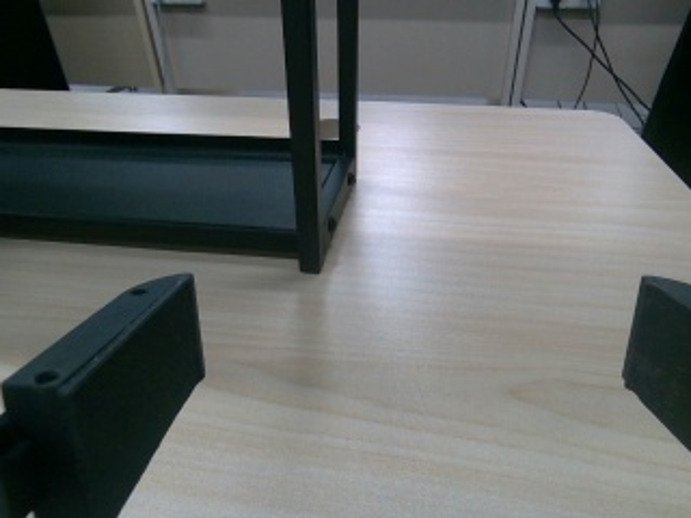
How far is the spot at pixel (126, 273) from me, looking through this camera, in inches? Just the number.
10.6
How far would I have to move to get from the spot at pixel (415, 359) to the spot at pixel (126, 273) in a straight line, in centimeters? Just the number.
17.0
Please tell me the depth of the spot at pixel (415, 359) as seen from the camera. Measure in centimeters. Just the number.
20.3
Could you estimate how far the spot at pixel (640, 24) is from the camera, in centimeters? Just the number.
127.8
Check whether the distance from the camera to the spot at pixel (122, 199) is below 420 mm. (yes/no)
yes
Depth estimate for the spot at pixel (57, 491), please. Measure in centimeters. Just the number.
6.1
